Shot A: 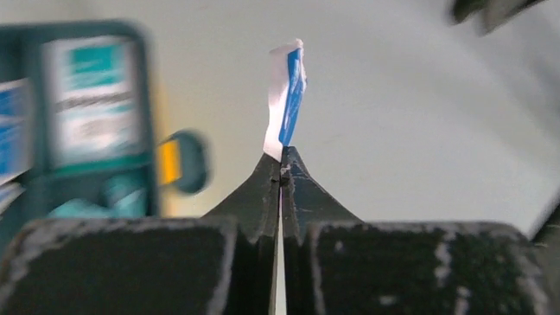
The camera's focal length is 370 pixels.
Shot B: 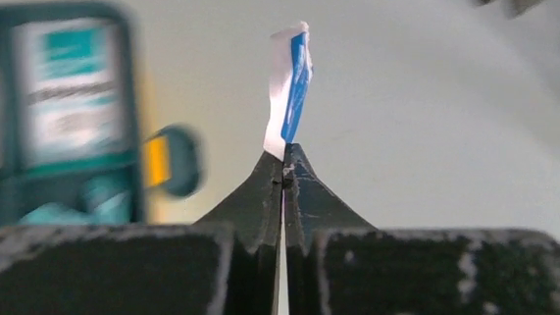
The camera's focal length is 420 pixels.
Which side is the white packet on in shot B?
left
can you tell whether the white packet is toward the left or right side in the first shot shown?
left
